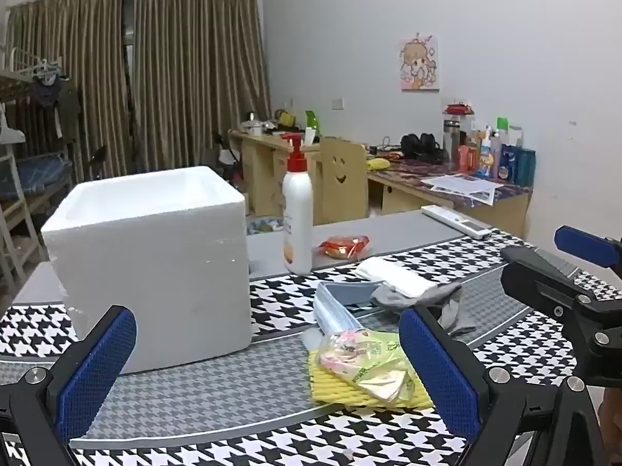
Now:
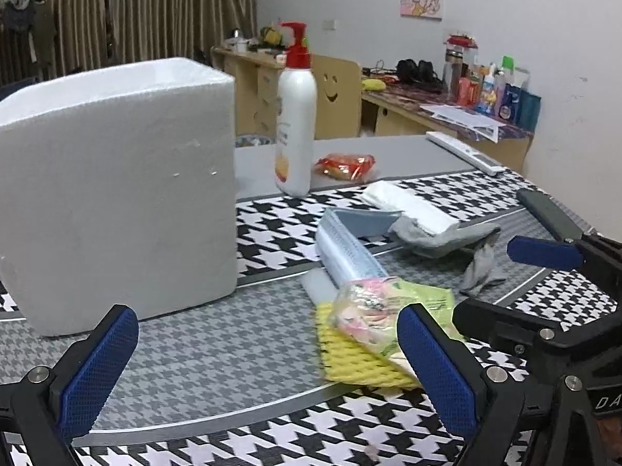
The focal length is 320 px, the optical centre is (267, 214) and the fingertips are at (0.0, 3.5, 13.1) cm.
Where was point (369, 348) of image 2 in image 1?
[343, 377]
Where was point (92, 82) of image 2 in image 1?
[136, 189]
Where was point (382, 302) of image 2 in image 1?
[353, 346]
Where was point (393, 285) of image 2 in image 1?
[362, 334]
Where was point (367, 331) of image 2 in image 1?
[342, 365]
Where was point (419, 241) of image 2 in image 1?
[395, 303]
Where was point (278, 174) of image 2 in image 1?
[286, 257]
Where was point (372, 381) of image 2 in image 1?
[346, 401]
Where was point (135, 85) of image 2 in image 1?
[171, 195]
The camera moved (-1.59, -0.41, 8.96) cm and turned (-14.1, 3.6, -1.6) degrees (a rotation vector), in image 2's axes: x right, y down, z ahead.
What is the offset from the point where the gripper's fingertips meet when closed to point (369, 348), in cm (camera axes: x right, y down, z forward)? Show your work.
In image 1: (343, 377)
Lens distortion: too large to triangulate
Depth by eye ≈ 16.6 cm
Right of the camera ≈ 5.9 cm
Down from the camera ≈ 7.8 cm
Offset = (right, down, depth) − fingertips = (5.9, 7.8, 16.6) − (0.0, 3.5, 13.1) = (5.9, 4.3, 3.5) cm
Between the fingers? no
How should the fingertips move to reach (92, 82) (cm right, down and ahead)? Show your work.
In image 1: (136, 189)
Lens distortion: too large to triangulate
Depth by eye ≈ 25.0 cm
Right of the camera ≈ -16.5 cm
Down from the camera ≈ -12.4 cm
Offset = (right, down, depth) − fingertips = (-16.5, -12.4, 25.0) − (0.0, 3.5, 13.1) = (-16.5, -15.9, 11.9) cm
Between the fingers? no
